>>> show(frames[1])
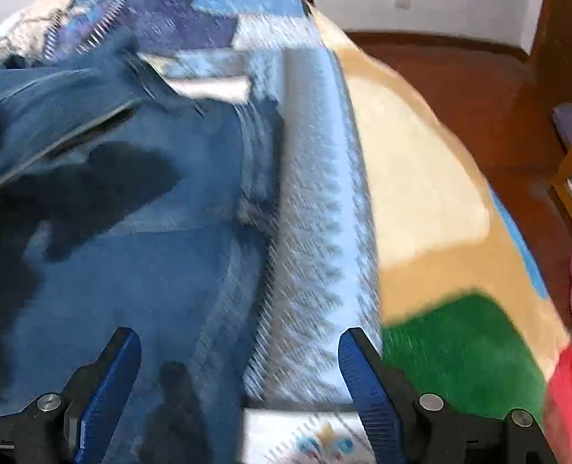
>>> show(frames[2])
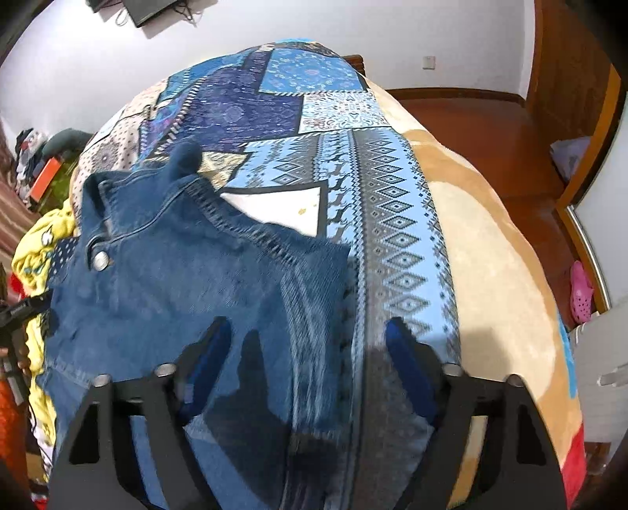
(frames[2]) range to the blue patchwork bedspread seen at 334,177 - 196 mm
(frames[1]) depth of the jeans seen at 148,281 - 170 mm
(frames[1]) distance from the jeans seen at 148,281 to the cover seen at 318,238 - 96 mm
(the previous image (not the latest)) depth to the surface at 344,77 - 289 mm
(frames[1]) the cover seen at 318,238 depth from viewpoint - 186 mm
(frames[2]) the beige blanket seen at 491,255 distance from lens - 132 mm
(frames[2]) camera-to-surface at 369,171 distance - 188 mm
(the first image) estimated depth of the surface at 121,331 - 95 mm
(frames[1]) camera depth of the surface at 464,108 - 1206 mm
